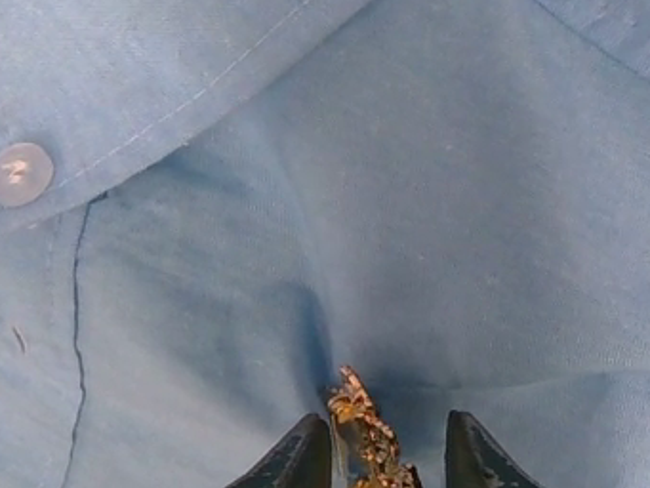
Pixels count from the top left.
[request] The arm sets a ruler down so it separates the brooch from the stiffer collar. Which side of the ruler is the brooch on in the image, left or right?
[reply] Right.
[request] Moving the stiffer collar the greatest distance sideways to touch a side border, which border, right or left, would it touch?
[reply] Right.
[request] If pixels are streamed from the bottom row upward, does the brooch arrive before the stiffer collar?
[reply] Yes.
